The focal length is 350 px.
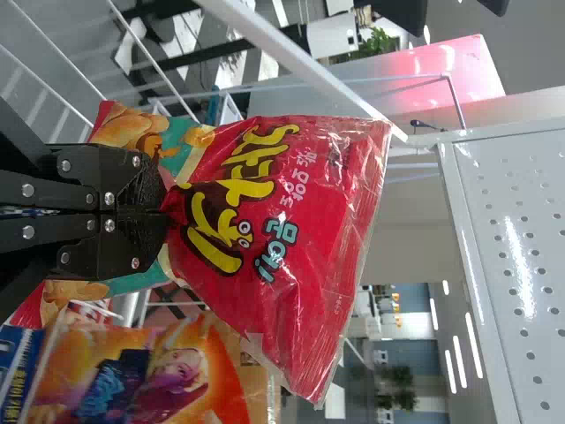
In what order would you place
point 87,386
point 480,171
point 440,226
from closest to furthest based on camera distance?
point 87,386, point 480,171, point 440,226

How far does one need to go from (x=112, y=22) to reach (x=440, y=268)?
2181 millimetres

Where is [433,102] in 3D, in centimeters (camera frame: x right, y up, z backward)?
(76.8, 56.7, -181.5)

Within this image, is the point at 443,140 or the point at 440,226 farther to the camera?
the point at 440,226

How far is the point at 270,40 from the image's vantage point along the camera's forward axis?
27.9 centimetres

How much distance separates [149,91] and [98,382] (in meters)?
2.000

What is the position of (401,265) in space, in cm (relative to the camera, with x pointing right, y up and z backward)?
(63.5, -30.8, -192.3)

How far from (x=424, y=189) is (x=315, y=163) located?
1.496 metres

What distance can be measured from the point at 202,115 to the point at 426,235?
1.696 meters

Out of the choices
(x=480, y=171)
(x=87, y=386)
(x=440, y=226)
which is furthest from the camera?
(x=440, y=226)

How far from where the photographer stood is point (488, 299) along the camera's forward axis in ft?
0.983

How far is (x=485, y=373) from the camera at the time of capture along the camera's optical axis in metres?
0.276

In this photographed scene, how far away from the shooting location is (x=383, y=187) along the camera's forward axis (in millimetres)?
1624

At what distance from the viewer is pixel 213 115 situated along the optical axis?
2.348 meters

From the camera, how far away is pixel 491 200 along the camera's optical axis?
339 mm

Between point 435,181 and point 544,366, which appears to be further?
point 435,181

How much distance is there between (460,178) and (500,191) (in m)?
0.039

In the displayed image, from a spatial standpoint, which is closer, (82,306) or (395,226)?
(82,306)

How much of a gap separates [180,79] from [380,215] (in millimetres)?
1587

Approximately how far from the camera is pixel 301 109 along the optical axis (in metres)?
2.065

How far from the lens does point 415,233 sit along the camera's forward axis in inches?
63.60

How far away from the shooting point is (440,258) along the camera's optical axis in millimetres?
1818

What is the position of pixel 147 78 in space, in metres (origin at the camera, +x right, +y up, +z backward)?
(-0.776, 0.740, -1.938)
